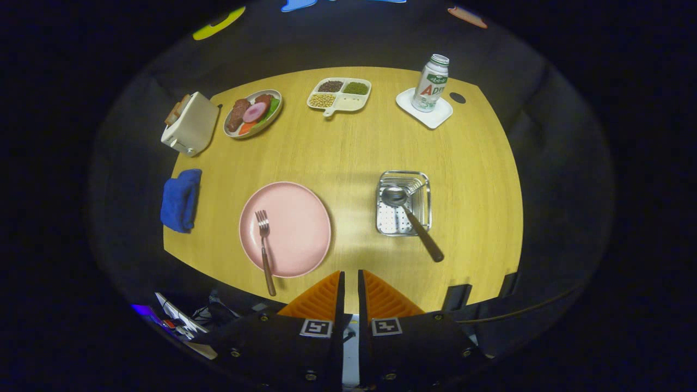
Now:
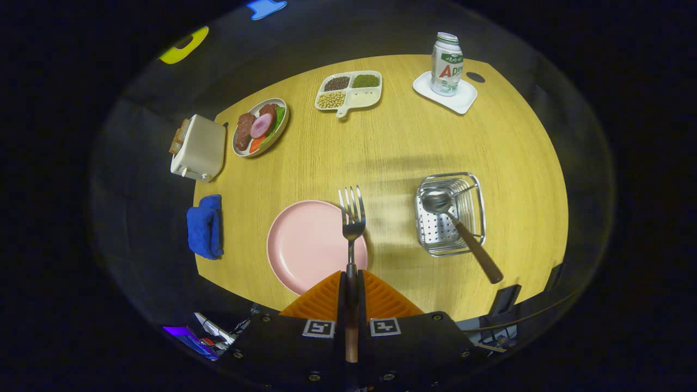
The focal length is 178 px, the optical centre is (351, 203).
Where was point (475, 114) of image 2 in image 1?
[445, 130]
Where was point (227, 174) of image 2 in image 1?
[211, 151]
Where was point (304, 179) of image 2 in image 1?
[283, 165]
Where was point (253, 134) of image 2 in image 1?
[245, 119]
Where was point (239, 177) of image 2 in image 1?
[223, 155]
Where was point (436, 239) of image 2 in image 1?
[392, 229]
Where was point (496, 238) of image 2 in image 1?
[445, 237]
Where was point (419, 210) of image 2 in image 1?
[379, 202]
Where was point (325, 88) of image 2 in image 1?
[320, 89]
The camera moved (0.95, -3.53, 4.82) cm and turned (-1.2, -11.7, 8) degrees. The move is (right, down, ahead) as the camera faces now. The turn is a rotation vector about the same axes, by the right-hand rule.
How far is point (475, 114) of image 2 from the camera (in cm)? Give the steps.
Match in image 1: (445, 130)
Lens distortion: too large to triangulate
Estimated depth ≈ 26.2 cm
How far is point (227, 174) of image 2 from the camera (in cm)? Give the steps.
Match in image 1: (211, 151)
Lens distortion: too large to triangulate
Estimated depth ≈ 44.3 cm
